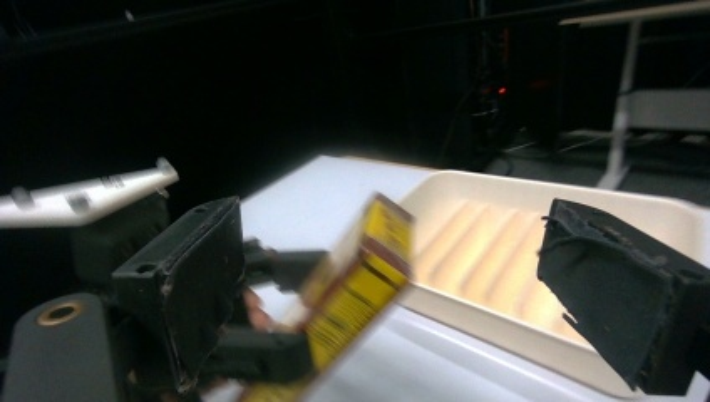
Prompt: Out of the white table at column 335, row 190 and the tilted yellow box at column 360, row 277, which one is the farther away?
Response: It would be the white table.

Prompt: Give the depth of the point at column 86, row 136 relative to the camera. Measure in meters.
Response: It's about 0.986 m away.

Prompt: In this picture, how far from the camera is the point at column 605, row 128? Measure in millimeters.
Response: That's 1928 mm.

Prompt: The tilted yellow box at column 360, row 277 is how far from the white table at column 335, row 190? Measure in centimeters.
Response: ~51.6 cm

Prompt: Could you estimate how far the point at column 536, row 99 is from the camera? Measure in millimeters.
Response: 2049 mm, roughly.

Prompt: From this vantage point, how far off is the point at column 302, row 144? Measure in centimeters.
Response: Estimated at 162.1 cm.

